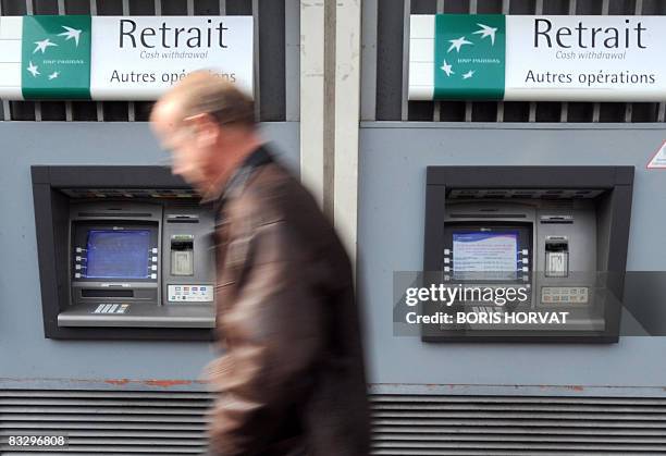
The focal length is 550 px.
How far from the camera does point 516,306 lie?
281 centimetres

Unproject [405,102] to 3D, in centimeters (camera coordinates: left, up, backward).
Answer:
(-36, 61, -270)

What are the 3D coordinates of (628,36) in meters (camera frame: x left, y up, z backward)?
(-1.39, 0.90, -2.59)

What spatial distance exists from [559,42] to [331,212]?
4.42 ft

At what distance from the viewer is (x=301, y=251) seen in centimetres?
121

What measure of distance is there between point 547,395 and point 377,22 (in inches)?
81.0

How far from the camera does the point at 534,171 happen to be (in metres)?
2.61

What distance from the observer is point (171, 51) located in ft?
8.62

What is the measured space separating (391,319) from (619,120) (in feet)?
4.92

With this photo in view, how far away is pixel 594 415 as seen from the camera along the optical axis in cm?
283

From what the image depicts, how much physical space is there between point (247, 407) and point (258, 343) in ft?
0.51

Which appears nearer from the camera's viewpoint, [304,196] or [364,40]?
[304,196]

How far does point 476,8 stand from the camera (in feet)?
8.59

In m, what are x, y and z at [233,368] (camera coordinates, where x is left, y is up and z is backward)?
(0.22, -0.31, -1.23)

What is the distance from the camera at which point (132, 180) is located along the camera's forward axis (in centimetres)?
266

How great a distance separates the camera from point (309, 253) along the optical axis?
1.22 meters

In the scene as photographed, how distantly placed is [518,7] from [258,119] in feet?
4.48

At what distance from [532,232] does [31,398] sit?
9.05ft

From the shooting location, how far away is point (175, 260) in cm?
286

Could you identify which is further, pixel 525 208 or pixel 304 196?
pixel 525 208

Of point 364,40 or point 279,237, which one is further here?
point 364,40
